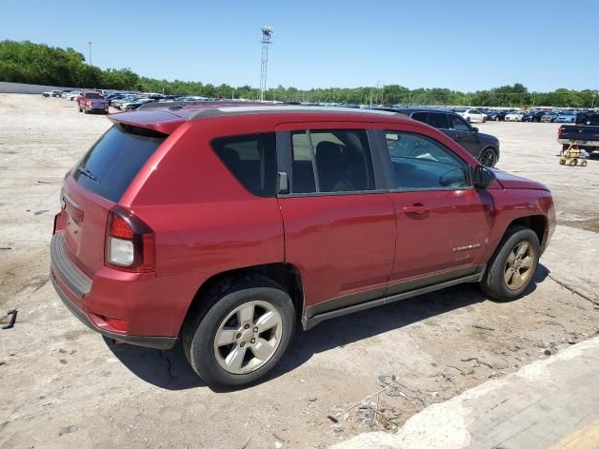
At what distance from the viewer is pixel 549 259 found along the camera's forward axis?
6.51 metres

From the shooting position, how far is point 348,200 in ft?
11.5

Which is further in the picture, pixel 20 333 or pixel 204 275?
pixel 20 333

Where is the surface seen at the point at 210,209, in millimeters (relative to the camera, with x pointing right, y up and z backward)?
(-526, 88, -2927)

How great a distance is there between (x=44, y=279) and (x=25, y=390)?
2007mm

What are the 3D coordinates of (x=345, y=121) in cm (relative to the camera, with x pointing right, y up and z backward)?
(34, 77, -369)

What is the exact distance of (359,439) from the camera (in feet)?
9.27

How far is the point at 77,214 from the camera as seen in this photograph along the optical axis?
3.20 m

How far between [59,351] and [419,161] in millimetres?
3265

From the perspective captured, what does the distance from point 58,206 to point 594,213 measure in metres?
9.55

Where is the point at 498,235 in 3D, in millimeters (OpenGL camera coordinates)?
(1862, -102, -4611)

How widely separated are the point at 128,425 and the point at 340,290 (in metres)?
1.65

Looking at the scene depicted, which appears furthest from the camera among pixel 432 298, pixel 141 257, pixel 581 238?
pixel 581 238

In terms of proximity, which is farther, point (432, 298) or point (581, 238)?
point (581, 238)

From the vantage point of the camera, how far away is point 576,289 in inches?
216

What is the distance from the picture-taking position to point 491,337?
14.1 feet

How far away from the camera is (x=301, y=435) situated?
2.90m

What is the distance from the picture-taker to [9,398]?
308cm

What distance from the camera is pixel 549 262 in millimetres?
6398

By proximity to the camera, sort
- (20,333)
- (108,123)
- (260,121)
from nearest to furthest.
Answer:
(260,121) < (20,333) < (108,123)

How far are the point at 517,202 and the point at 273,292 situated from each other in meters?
2.75

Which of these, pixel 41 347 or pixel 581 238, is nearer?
pixel 41 347

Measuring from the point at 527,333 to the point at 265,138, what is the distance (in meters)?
2.96
